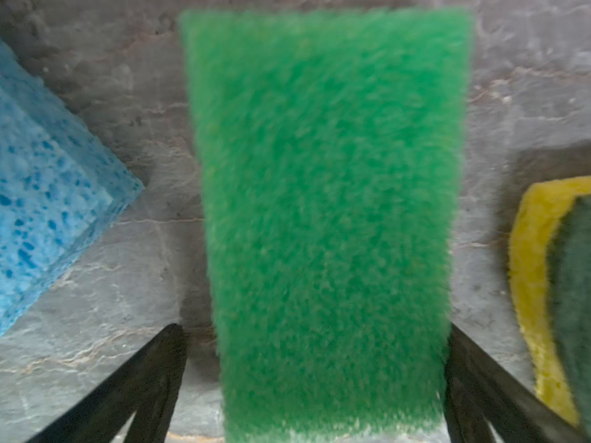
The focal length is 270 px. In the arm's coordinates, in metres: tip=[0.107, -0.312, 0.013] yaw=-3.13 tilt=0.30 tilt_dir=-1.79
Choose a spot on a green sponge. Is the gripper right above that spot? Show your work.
Green sponge: at (348, 378)
Going straight down, the gripper lands at: (306, 345)
Offset right in the image ≈ 0.011 m
Offset up in the image ≈ 0.003 m
Image right, in the arm's axes = (cos(yaw), sin(yaw)) = (cos(-3.13), sin(-3.13)) = (-1.000, -0.012)
Image up, in the arm's axes = (-sin(yaw), cos(yaw)) = (0.012, -1.000)
Move = offset right × image right + offset up × image up = 0.011 × (-1.000, -0.012) + 0.003 × (0.012, -1.000) = (-0.011, -0.003) m
New position = tip + move = (0.107, -0.312) + (-0.011, -0.003) = (0.096, -0.315) m
Distance to move = √((-0.011)² + (-0.003)²) = 0.011 m
Lined up (within 0.02 m)? 0.011 < 0.02, so yes
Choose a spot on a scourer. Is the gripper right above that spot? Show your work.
Scourer: at (24, 185)
Going straight down, the gripper lands at: (306, 345)
Offset right in the image ≈ -0.074 m
Offset up in the image ≈ 0.055 m
Image right, in the arm's axes = (cos(yaw), sin(yaw)) = (cos(-3.13), sin(-3.13)) = (-1.000, -0.012)
Image up, in the arm's axes = (-sin(yaw), cos(yaw)) = (0.012, -1.000)
Move = offset right × image right + offset up × image up = -0.074 × (-1.000, -0.012) + 0.055 × (0.012, -1.000) = (0.075, -0.054) m
New position = tip + move = (0.107, -0.312) + (0.075, -0.054) = (0.182, -0.366) m
Distance to move = √(0.075² + (-0.054)²) = 0.092 m
Lined up (within 0.02 m)? 0.092 ≥ 0.02, so no
